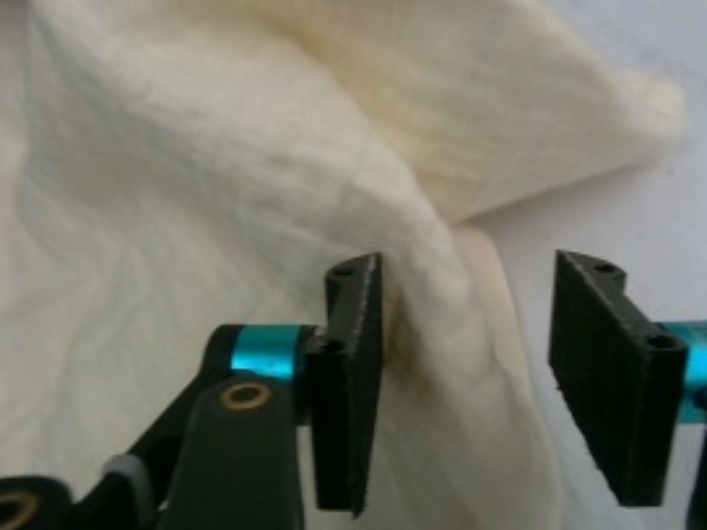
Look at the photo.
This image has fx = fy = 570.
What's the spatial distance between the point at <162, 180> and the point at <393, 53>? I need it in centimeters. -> 7.9cm
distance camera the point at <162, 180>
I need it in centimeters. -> 16.8cm
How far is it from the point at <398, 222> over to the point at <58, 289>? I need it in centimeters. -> 9.7cm
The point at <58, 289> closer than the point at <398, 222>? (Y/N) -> N
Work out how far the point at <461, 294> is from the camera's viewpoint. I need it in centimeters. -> 11.1cm
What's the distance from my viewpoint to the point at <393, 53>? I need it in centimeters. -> 17.6cm
